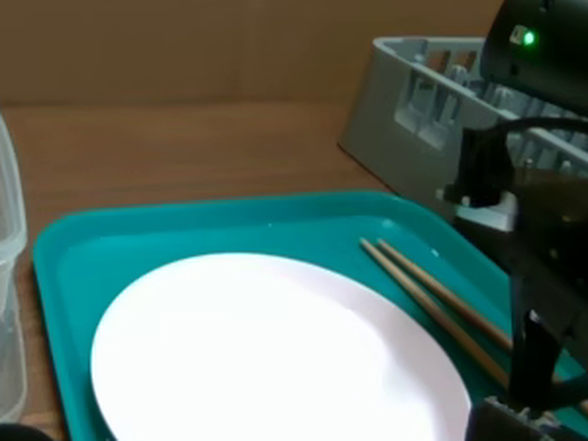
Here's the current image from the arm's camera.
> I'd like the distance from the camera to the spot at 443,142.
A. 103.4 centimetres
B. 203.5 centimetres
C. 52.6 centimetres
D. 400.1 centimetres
C
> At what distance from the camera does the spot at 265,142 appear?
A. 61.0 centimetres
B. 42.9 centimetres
A
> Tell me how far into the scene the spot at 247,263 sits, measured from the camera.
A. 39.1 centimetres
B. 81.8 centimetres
A
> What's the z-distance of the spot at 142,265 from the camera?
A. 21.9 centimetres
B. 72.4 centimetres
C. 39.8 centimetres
C
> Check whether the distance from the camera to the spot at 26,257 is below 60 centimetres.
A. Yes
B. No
A
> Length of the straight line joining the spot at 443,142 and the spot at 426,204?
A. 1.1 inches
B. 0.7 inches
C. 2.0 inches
C
